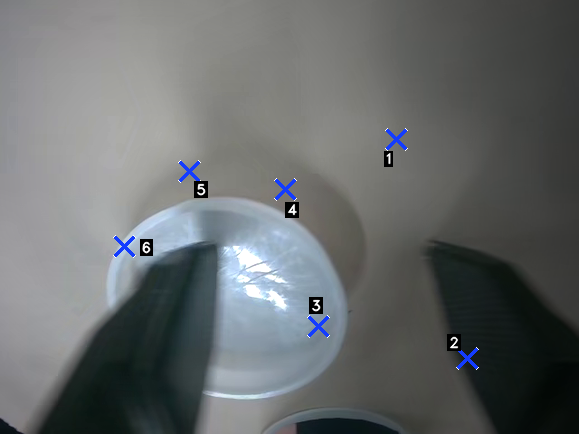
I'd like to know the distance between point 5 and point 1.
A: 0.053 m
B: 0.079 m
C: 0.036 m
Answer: A
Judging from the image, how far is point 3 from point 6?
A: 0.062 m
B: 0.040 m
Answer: A
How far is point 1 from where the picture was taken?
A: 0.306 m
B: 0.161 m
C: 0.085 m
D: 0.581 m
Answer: C
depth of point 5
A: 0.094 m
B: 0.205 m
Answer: A
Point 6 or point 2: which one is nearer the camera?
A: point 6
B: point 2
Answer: B
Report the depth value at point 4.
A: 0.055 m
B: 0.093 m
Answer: B
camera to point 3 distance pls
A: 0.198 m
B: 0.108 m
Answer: B
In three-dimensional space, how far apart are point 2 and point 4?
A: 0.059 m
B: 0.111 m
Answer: A
